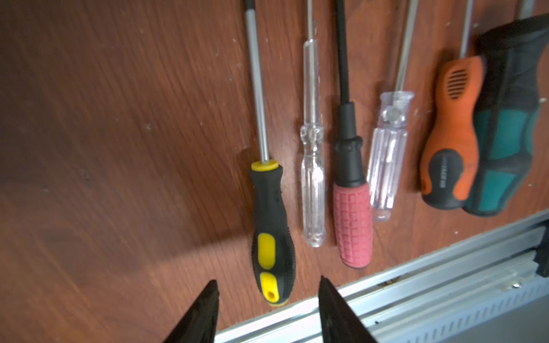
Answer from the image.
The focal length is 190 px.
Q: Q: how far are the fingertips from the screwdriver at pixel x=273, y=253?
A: I'd put it at 1.4 centimeters.
